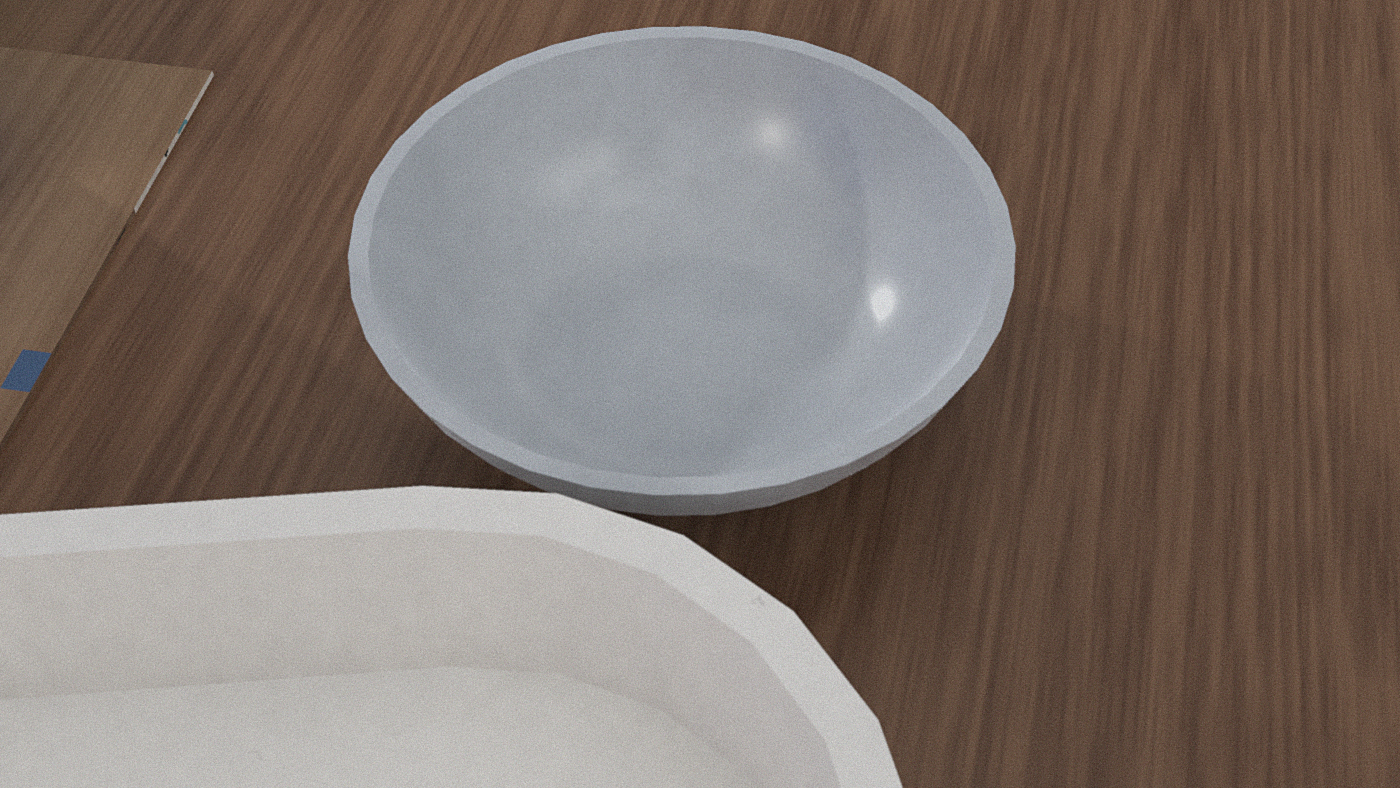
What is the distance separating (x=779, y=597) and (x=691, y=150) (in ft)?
0.29

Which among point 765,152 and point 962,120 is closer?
point 765,152

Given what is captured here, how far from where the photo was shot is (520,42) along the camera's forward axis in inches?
13.16

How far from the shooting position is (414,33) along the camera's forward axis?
336 mm

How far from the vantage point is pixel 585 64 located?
28.5 centimetres

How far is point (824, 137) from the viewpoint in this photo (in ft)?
0.94

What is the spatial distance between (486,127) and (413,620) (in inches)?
3.67

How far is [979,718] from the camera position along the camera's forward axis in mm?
235

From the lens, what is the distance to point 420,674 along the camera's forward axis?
9.23 inches

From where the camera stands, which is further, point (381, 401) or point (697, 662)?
point (381, 401)

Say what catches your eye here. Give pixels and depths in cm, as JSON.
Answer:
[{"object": "bowl", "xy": [682, 267], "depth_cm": 28.7}]

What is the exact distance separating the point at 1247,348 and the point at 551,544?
0.14 m

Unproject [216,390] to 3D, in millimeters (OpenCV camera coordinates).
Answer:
(-80, -1, 274)

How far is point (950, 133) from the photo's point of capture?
0.27 metres

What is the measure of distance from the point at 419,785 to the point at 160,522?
49mm

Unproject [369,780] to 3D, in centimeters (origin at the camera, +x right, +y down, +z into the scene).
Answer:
(-4.5, 5.2, 22.4)

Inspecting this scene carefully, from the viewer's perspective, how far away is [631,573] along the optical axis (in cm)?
20.7

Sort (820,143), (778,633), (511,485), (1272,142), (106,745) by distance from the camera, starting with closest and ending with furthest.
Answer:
(778,633) → (106,745) → (511,485) → (820,143) → (1272,142)
